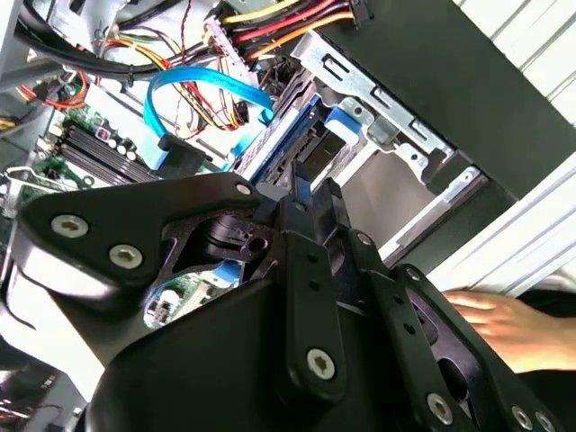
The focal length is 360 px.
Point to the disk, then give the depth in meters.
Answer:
(285, 135), 0.177 meters

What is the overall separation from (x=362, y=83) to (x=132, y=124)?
0.089 m

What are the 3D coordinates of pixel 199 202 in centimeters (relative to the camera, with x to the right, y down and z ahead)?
(-2.4, -0.3, 9.6)

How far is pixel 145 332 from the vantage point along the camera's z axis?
70 millimetres

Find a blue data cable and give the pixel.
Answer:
(200,73)

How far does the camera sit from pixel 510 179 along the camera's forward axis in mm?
158

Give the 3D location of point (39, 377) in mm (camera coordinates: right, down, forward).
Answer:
(-227, 150, 322)

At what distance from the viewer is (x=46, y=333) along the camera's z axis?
0.068 metres

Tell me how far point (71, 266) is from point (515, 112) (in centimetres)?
16.3

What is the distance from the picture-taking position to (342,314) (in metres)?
0.091

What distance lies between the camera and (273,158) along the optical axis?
0.599ft

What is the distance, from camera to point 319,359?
0.066 metres

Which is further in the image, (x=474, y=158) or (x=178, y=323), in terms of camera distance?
(x=474, y=158)

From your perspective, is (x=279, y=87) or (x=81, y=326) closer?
(x=81, y=326)

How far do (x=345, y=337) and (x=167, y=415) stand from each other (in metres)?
0.044

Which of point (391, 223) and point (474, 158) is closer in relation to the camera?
point (474, 158)

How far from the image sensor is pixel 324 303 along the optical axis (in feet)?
0.263

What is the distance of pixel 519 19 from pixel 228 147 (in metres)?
0.261

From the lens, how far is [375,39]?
13.2cm
